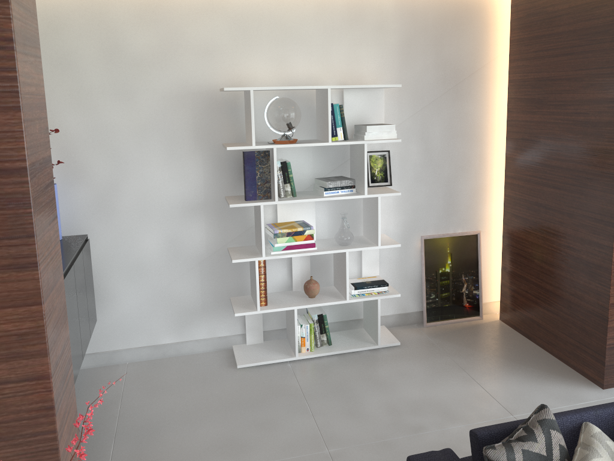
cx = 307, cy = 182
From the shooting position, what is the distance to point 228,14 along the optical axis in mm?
3422

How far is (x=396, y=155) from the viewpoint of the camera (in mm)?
3851

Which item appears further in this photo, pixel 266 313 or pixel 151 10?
pixel 266 313

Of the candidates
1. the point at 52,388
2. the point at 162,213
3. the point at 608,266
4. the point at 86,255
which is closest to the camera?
the point at 52,388

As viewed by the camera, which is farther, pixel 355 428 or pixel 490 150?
pixel 490 150

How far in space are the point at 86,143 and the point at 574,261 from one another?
10.3 ft

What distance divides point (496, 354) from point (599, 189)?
51.3 inches

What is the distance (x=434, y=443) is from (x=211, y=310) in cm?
170

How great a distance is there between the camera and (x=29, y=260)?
57 centimetres

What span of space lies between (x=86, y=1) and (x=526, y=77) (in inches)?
114

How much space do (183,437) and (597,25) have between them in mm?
3216

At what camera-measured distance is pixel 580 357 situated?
3.31m

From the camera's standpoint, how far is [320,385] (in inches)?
128

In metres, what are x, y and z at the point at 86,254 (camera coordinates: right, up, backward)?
(-1.35, -0.43, -3.24)

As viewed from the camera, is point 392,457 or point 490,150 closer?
point 392,457

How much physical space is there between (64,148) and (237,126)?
3.57 feet

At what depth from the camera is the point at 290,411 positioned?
299cm

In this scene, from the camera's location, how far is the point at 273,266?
3.75 metres

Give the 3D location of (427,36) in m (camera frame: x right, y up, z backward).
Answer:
(0.86, 1.04, -3.77)

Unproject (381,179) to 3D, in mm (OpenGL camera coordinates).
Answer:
(532, 24, -3805)

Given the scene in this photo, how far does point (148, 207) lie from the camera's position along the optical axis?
348cm

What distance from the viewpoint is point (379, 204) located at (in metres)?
3.54

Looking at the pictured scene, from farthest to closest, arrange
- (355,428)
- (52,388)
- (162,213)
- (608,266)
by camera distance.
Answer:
(162,213), (608,266), (355,428), (52,388)
